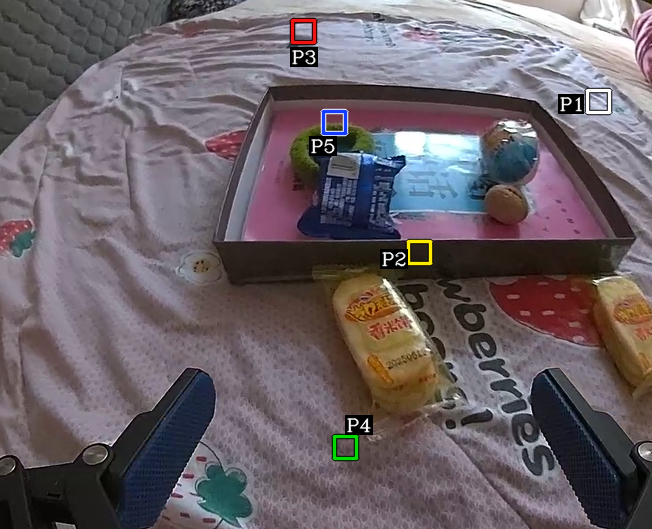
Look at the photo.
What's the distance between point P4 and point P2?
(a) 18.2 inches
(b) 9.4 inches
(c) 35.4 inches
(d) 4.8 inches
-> (d)
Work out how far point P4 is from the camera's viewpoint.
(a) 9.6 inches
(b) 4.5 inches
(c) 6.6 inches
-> (c)
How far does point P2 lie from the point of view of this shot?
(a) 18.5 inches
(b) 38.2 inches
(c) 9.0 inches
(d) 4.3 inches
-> (c)
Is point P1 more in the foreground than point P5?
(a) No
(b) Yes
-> (a)
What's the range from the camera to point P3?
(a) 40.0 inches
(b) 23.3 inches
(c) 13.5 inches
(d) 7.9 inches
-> (b)
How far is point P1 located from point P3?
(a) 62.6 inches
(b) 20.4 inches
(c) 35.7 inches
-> (b)
